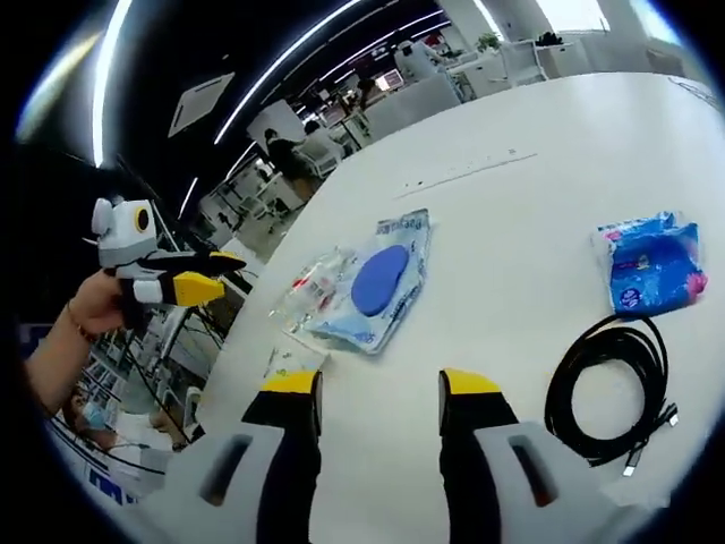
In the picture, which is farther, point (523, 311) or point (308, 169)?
point (308, 169)

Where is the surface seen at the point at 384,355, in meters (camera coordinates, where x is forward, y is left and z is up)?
(0.243, -0.010, -0.097)

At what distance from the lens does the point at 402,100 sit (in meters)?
0.917

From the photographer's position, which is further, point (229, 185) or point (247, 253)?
point (229, 185)

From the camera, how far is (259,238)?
14.488ft

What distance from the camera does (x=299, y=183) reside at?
139.01 inches

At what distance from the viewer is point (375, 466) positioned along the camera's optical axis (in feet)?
0.515

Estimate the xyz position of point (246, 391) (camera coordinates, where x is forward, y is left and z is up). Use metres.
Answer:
(0.333, 0.227, -0.224)

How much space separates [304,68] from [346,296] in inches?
230.85

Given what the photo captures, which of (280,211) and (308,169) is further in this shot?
(280,211)

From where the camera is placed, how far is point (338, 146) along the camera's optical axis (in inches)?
109.44

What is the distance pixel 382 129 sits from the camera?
102.0cm

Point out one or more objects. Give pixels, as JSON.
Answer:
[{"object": "coiled black cable", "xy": [610, 380]}]

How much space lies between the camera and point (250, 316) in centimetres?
51.8

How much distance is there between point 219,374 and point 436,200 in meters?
0.602

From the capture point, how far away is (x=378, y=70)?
2.433m

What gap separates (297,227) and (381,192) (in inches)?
13.81

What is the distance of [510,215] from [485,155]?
0.198m
